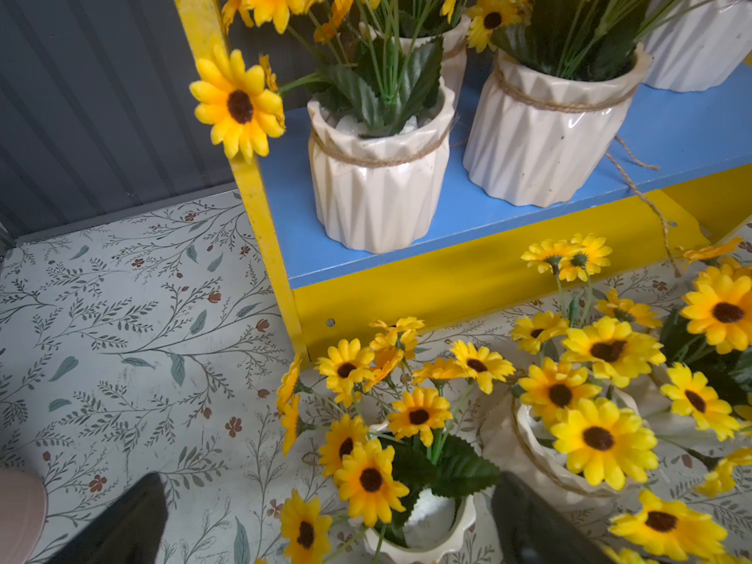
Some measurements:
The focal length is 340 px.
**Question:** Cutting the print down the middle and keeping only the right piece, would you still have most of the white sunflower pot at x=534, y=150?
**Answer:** yes

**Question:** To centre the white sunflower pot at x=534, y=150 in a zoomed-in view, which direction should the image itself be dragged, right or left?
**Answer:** left

